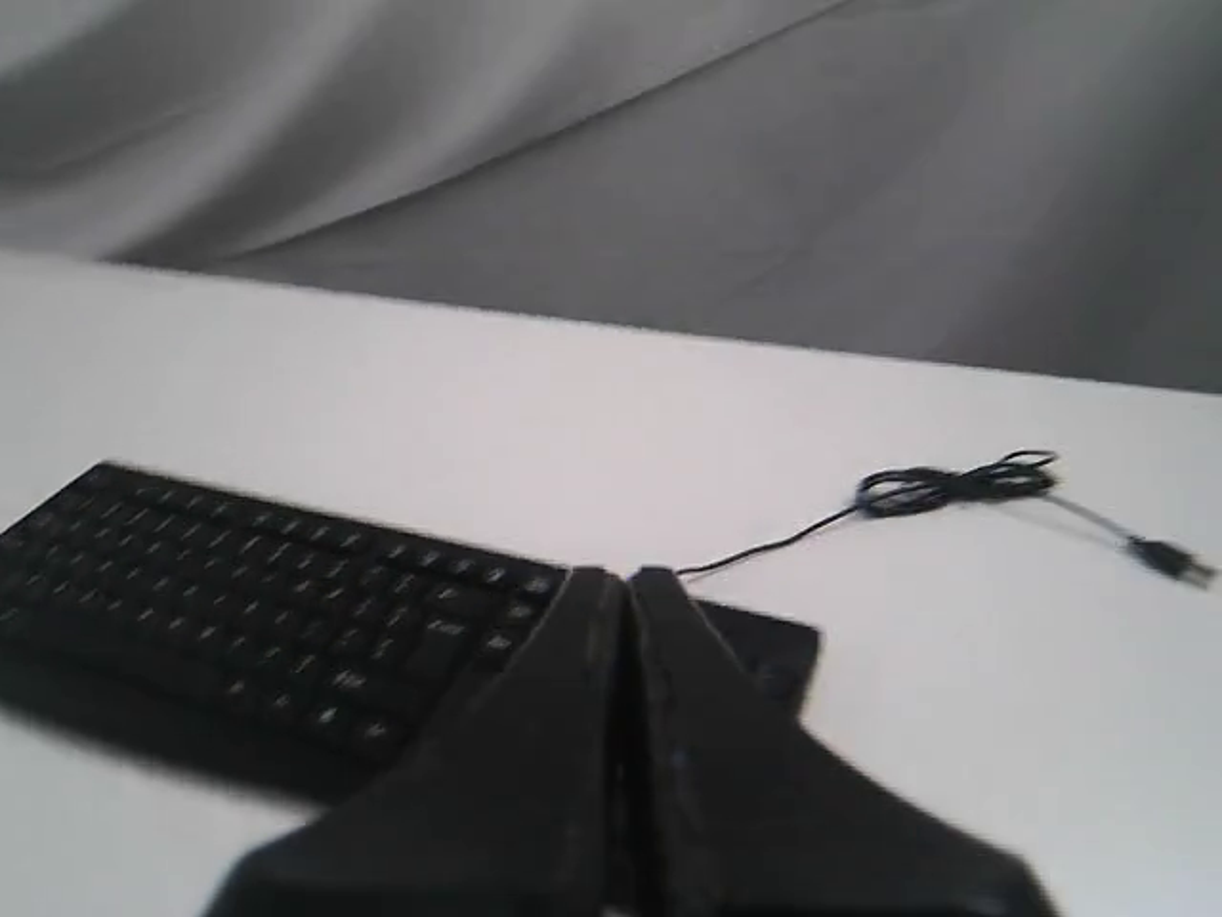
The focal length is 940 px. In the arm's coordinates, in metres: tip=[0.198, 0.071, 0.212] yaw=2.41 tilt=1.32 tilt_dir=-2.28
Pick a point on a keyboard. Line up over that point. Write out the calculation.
Keyboard: at (214, 631)
Spot straight below the gripper: below the picture
Gap right in the picture ≈ -0.194 m
Gap up in the picture ≈ 0.225 m
Picture right, in the arm's axes = (cos(yaw), sin(yaw)) = (cos(2.41), sin(2.41)) = (-0.744, 0.668)
Picture up, in the arm's axes = (-sin(yaw), cos(yaw)) = (-0.668, -0.744)
Move = gap right × picture right + gap up × picture up = -0.194 × (-0.744, 0.668) + 0.225 × (-0.668, -0.744) = (-0.006, -0.297) m
New position = tip + move = (0.198, 0.071) + (-0.006, -0.297) = (0.192, -0.226) m
Distance to move = √((-0.006)² + (-0.297)²) = 0.297 m
Lined up already (within 0.02 m)? 0.297 ≥ 0.02, so no
